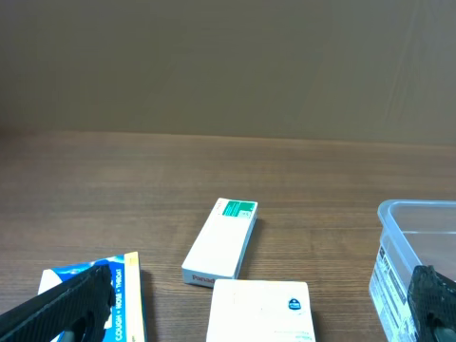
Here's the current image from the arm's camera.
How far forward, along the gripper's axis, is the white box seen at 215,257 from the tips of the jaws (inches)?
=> Approximately 6.4 in.
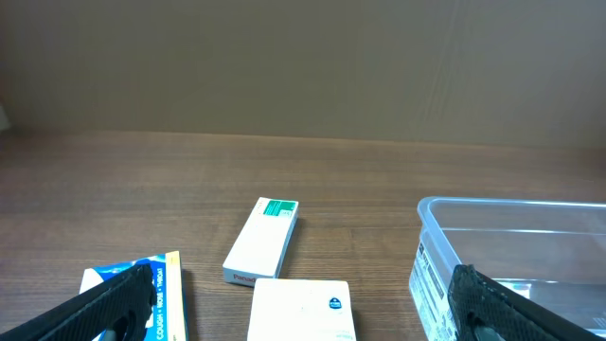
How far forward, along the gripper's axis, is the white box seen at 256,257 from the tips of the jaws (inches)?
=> Approximately 6.4 in.
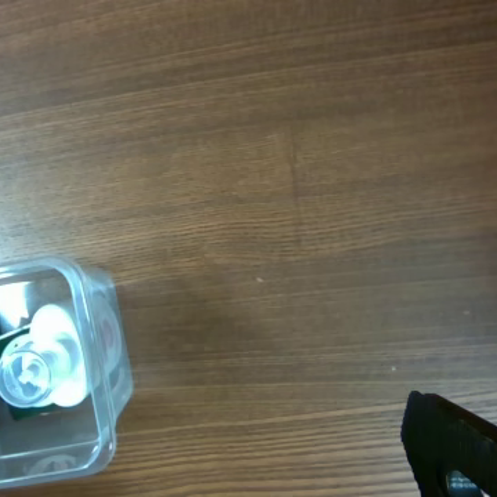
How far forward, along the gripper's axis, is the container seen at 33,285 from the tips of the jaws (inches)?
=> Approximately 9.8 in.
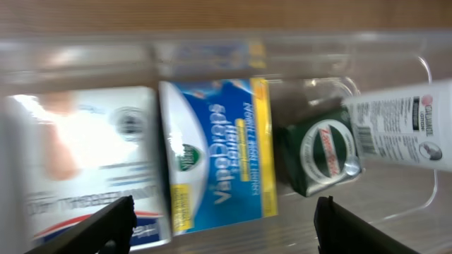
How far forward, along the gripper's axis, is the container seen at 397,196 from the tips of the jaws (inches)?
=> Approximately 5.0 in.
